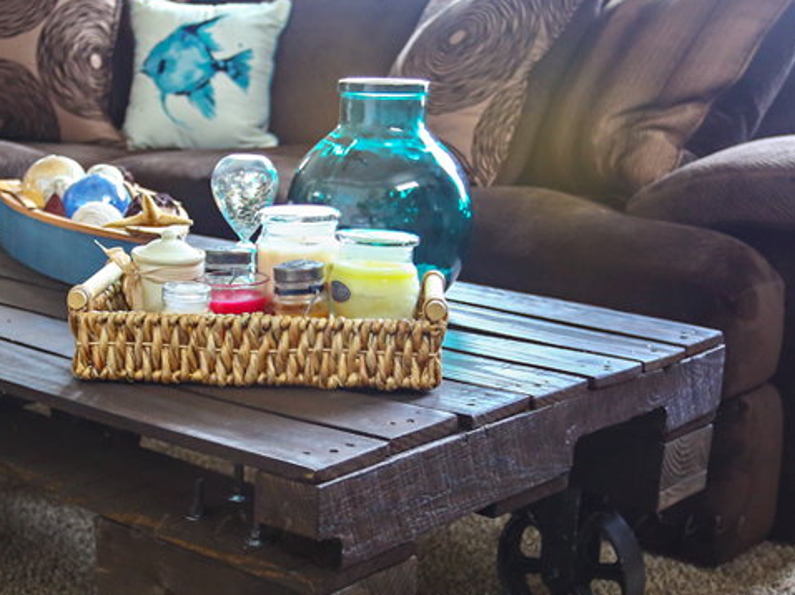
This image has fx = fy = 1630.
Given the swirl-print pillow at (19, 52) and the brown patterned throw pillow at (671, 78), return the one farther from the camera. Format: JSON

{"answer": "swirl-print pillow"}

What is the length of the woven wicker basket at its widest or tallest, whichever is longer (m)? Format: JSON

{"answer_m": 0.40}

